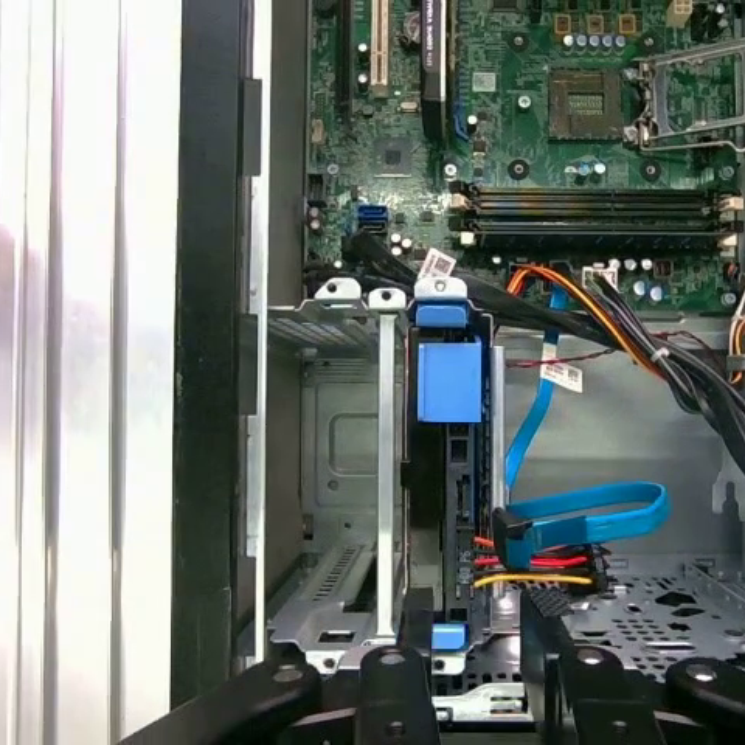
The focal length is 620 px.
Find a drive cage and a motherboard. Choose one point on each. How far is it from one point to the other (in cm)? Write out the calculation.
Drive cage: at (450, 450), depth ≈ 20.9 cm
Motherboard: at (568, 140), depth ≈ 34.9 cm
Gap across the image ≈ 17.5 cm
Depth gap = 34.9 − 20.9 = 14.0 cm
Total distance = √(gap across the image² + depth gap²) = √(17.5² + 14.0²) = 22.4 cm
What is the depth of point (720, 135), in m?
0.337
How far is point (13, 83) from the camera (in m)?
0.372
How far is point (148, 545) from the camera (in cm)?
36.0
